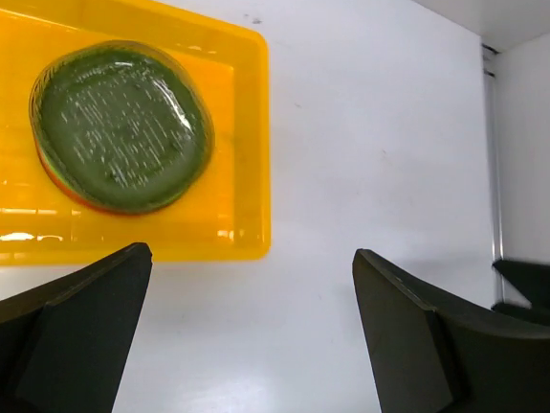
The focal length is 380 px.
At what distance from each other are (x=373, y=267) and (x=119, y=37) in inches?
14.94

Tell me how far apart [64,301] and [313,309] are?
0.426 metres

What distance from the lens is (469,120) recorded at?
2.379ft

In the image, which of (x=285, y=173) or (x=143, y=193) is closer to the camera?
(x=143, y=193)

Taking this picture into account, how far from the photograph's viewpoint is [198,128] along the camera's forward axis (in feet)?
1.221

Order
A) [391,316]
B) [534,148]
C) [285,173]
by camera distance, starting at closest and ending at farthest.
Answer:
[391,316] → [285,173] → [534,148]

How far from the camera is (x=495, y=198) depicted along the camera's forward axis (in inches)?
29.98

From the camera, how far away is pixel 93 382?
0.101m

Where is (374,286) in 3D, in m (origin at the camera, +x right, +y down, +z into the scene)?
(0.032, 0.025, 0.121)

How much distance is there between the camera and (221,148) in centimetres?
43.7

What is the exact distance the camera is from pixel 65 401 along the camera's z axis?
0.288 feet

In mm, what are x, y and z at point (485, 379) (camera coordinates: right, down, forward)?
(34, 28, 61)

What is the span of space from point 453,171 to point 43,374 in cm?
71.6

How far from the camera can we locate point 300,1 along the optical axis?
0.527m

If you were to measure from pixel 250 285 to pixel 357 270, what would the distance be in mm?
312

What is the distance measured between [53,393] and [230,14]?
475 millimetres

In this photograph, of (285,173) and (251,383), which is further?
(285,173)

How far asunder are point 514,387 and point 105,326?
0.101 meters

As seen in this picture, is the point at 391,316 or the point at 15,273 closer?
the point at 391,316

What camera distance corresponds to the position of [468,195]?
70.0 cm

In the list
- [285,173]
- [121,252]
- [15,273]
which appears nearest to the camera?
[121,252]

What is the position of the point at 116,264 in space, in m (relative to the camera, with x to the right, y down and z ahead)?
(-0.050, 0.019, 0.117)

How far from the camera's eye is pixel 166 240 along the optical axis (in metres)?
0.394
